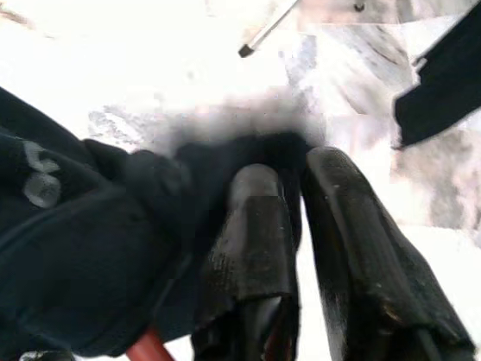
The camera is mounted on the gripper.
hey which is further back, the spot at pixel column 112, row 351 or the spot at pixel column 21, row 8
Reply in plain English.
The spot at pixel column 21, row 8 is farther.

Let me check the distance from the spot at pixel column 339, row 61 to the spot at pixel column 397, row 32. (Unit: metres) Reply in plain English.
approx 0.241 m

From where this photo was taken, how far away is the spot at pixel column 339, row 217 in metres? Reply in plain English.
It's about 0.066 m away.

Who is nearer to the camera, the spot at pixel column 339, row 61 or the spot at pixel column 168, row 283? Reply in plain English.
The spot at pixel column 168, row 283 is closer to the camera.

